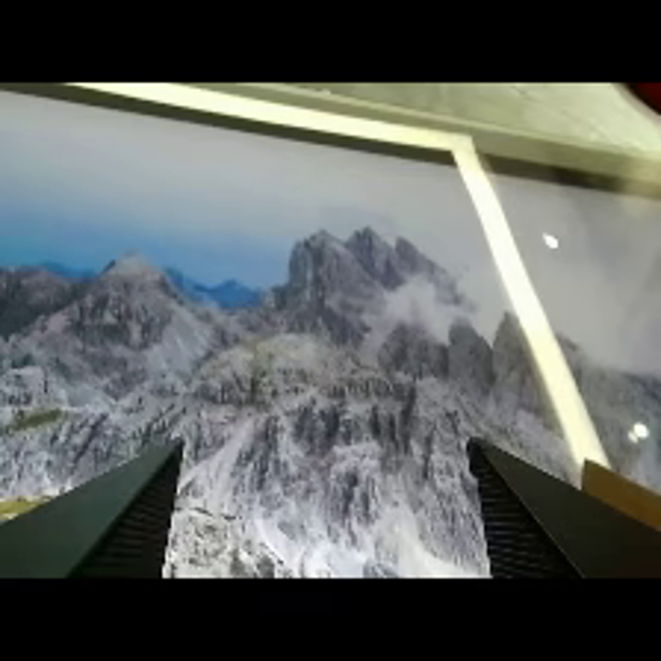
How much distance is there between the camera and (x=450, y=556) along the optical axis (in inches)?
21.55

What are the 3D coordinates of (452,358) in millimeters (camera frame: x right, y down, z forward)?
(138, 16, 680)

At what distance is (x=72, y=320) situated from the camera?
23.73 inches

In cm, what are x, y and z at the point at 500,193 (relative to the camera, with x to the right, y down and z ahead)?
(23.3, -18.2, 86.5)

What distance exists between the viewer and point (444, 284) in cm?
74.2

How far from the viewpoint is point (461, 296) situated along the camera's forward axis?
2.417 ft

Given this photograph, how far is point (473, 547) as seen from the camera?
0.56 metres

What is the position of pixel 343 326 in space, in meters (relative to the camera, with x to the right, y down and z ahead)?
(0.033, -0.015, 0.675)

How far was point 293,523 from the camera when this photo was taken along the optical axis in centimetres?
53.5

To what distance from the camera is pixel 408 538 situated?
55.0 centimetres

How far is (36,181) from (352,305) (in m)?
0.33

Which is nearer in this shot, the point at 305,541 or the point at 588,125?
the point at 305,541

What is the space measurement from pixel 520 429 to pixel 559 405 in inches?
2.23

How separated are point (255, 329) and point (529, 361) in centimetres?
27.4

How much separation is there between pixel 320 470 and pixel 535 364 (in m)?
0.26

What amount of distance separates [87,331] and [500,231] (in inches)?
18.89

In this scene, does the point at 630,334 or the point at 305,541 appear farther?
the point at 630,334

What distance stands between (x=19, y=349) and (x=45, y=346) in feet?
0.07

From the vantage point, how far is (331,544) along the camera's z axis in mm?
533

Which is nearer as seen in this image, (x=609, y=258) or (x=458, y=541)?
(x=458, y=541)

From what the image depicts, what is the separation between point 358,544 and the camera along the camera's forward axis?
53.7 centimetres
